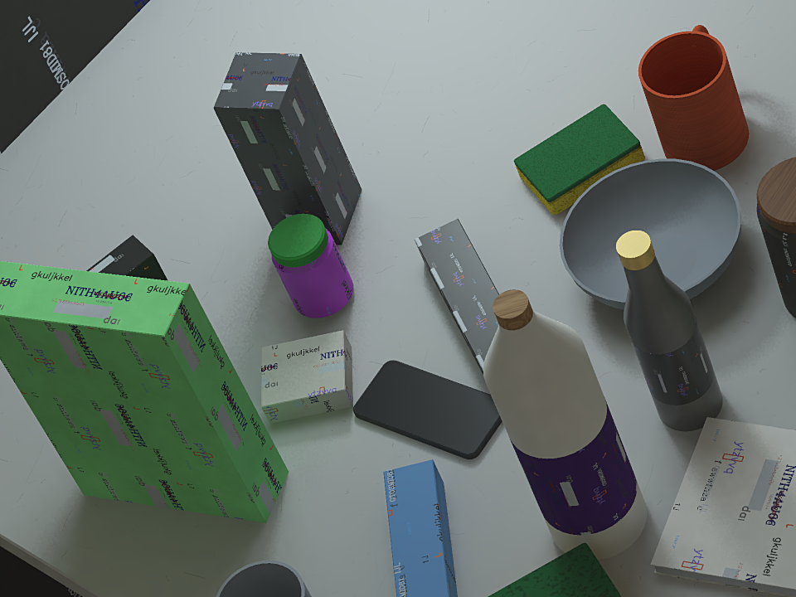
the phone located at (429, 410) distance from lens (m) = 2.9
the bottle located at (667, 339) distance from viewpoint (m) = 2.8
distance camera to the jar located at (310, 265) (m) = 3.0
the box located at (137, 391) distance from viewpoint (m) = 2.8
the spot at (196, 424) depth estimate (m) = 2.8
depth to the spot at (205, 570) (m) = 2.9
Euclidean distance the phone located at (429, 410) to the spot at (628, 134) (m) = 0.3
